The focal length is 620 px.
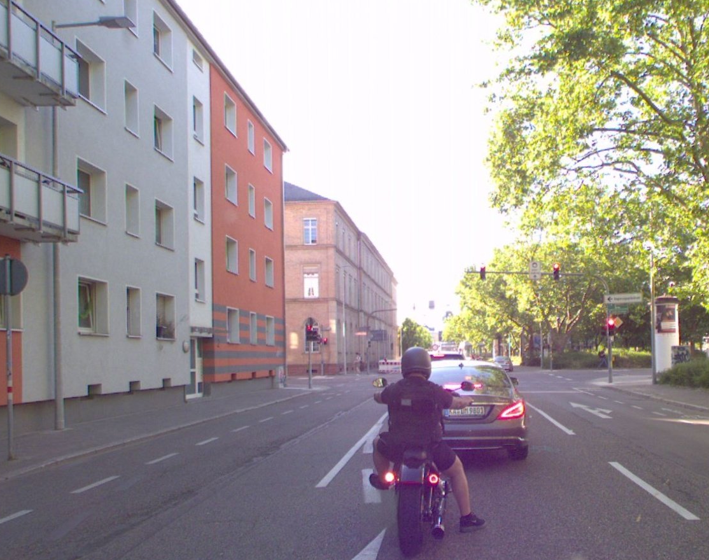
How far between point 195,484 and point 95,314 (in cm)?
975

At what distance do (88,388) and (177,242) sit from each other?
617 centimetres

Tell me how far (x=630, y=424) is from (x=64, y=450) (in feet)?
35.4

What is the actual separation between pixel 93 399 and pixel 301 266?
3460cm

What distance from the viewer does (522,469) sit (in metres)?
7.60

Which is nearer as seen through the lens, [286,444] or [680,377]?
[286,444]

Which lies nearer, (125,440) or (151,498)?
(151,498)

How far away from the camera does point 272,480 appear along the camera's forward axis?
7.78 meters

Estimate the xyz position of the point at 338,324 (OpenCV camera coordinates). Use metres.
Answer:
(-1.03, 3.70, 51.44)

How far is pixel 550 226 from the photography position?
23391 millimetres

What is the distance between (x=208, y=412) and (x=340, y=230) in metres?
36.0

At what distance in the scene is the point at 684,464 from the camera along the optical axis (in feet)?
24.9

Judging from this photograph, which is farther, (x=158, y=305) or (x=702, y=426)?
(x=158, y=305)

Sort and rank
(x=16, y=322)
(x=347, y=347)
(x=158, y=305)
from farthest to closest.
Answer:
(x=347, y=347) → (x=158, y=305) → (x=16, y=322)

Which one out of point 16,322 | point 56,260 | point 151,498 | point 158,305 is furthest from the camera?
point 158,305

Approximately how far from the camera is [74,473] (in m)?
9.23

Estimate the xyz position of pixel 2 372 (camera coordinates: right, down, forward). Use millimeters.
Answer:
(-6589, 1802, 12722)

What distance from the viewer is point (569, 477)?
7045mm

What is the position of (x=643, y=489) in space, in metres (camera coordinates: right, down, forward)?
(3.21, 2.27, 6.27)

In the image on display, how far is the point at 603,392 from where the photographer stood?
892 inches

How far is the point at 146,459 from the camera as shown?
407 inches

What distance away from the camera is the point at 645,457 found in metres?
8.18

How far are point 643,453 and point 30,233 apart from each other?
1164 cm
